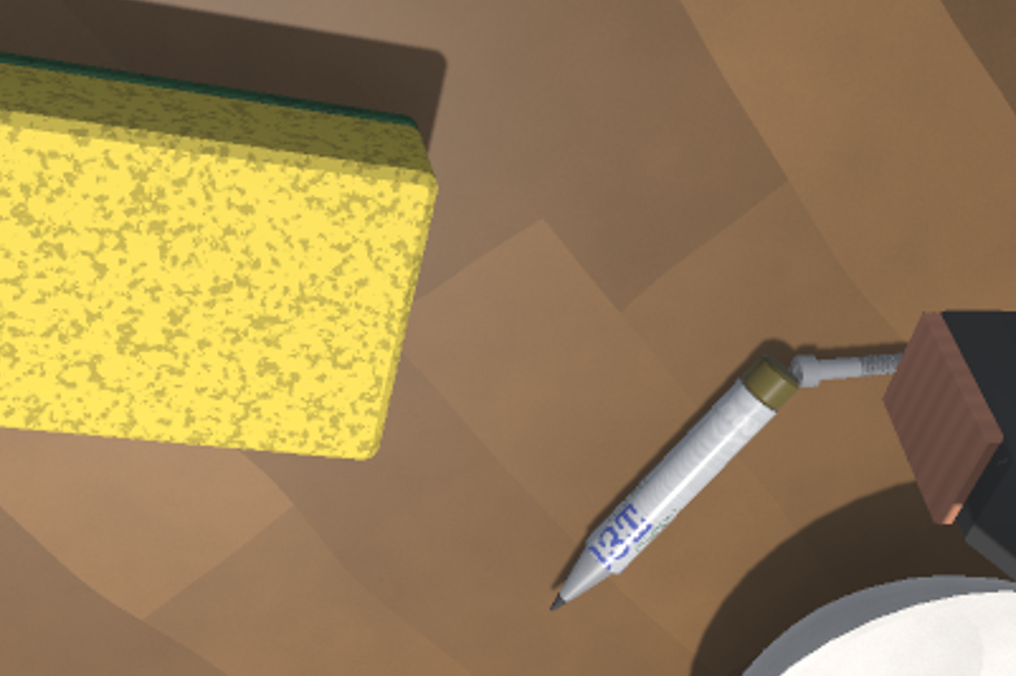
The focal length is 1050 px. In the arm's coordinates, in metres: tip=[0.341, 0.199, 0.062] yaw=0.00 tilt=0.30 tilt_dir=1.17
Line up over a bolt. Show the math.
Bolt: pixel (842, 368)
Going straight down, the gripper lands at: (348, 59)
Offset right in the image ≈ 0.121 m
Offset up in the image ≈ -0.078 m
Image right, in the arm's axes = (cos(yaw), sin(yaw)) = (cos(0.00), sin(0.00)) = (1.000, 0.000)
Image up, in the arm's axes = (-sin(yaw), cos(yaw)) = (0.000, 1.000)
Move = offset right × image right + offset up × image up = 0.121 × (1.000, 0.000) + (-0.078) × (0.000, 1.000) = (0.121, -0.078) m
New position = tip + move = (0.341, 0.199) + (0.121, -0.078) = (0.462, 0.121) m
Length of the move = √(0.121² + (-0.078)²) = 0.144 m
Already lined up (within 0.02 m)? 0.144 ≥ 0.02, so no
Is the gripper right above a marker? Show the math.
Marker: pixel (682, 474)
Going straight down, the gripper lands at: (348, 59)
Offset right in the image ≈ 0.082 m
Offset up in the image ≈ -0.104 m
Image right, in the arm's axes = (cos(yaw), sin(yaw)) = (cos(0.00), sin(0.00)) = (1.000, 0.000)
Image up, in the arm's axes = (-sin(yaw), cos(yaw)) = (0.000, 1.000)
Move = offset right × image right + offset up × image up = 0.082 × (1.000, 0.000) + (-0.104) × (0.000, 1.000) = (0.082, -0.104) m
New position = tip + move = (0.341, 0.199) + (0.082, -0.104) = (0.423, 0.095) m
Length of the move = √(0.082² + (-0.104)²) = 0.132 m
Lined up (within 0.02 m)? 0.132 ≥ 0.02, so no
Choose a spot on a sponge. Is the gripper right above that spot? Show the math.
Sponge: pixel (140, 249)
Going straight down, the gripper lands at: (348, 59)
Offset right in the image ≈ -0.040 m
Offset up in the image ≈ -0.025 m
Image right, in the arm's axes = (cos(yaw), sin(yaw)) = (cos(0.00), sin(0.00)) = (1.000, 0.000)
Image up, in the arm's axes = (-sin(yaw), cos(yaw)) = (0.000, 1.000)
Move = offset right × image right + offset up × image up = -0.040 × (1.000, 0.000) + (-0.025) × (0.000, 1.000) = (-0.040, -0.025) m
New position = tip + move = (0.341, 0.199) + (-0.040, -0.025) = (0.301, 0.174) m
Length of the move = √((-0.040)² + (-0.025)²) = 0.047 m
Lined up (within 0.02 m)? 0.047 ≥ 0.02, so no
